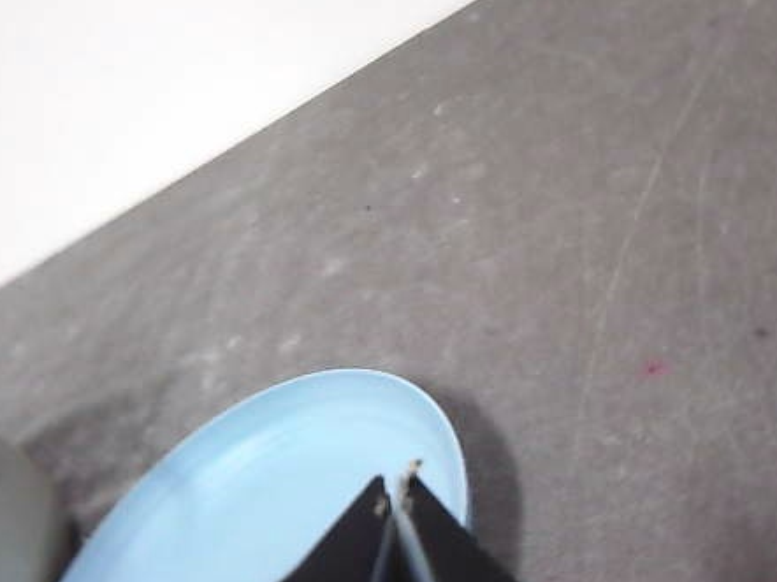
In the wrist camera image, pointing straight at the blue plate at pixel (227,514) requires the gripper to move down.
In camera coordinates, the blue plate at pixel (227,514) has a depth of 0.35 m.
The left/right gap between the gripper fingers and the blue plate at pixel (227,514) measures 0.07 m to the left.
